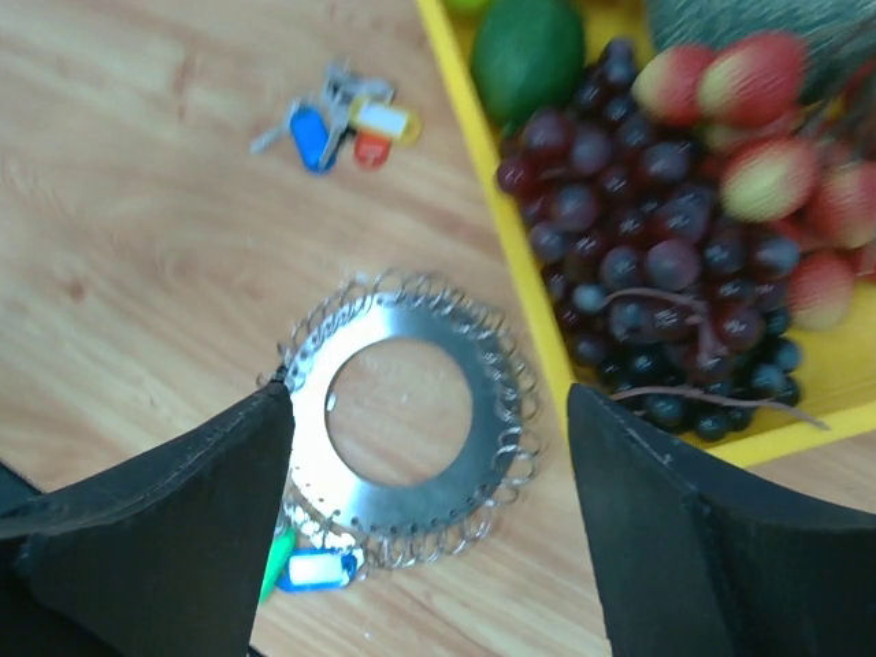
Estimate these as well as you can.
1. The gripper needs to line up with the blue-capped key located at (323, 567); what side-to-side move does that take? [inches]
2.1 inches to the left.
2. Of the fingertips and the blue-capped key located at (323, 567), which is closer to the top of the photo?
The fingertips are nearer the top of the photo than the blue-capped key located at (323, 567).
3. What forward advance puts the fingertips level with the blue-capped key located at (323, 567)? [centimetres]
I'd say 2.2 centimetres.
